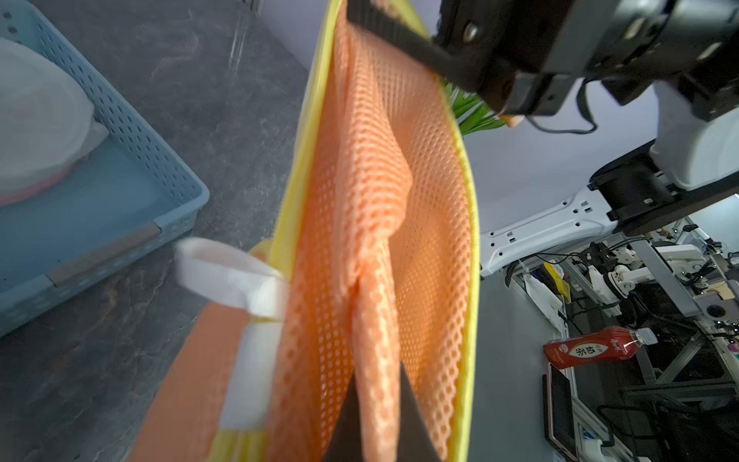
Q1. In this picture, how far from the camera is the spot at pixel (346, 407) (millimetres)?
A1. 70mm

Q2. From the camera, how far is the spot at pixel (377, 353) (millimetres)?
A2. 65mm

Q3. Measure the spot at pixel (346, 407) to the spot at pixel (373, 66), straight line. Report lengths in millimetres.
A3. 125mm

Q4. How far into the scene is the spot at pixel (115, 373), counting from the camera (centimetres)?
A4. 25.6cm

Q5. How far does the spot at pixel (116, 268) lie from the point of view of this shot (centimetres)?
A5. 28.3cm

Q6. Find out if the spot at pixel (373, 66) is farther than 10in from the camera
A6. nope

